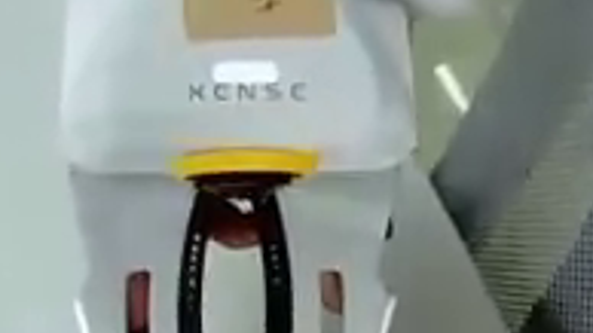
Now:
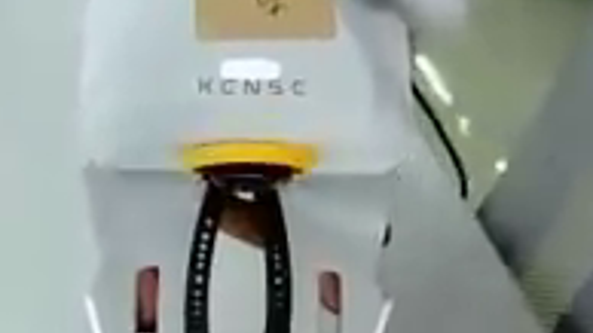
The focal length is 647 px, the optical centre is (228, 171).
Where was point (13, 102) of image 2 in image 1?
out of view
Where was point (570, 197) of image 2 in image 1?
[536, 155]
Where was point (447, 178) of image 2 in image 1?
hidden
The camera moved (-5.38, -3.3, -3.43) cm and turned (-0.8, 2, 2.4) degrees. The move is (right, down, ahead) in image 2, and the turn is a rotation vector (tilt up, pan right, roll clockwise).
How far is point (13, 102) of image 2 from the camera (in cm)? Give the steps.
Match in image 1: out of view, so can't triangulate
Estimated depth ~ 51.9 cm
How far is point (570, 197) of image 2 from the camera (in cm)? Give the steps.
Match in image 1: (536, 155)
Lens distortion: too large to triangulate
Estimated depth ~ 33.2 cm
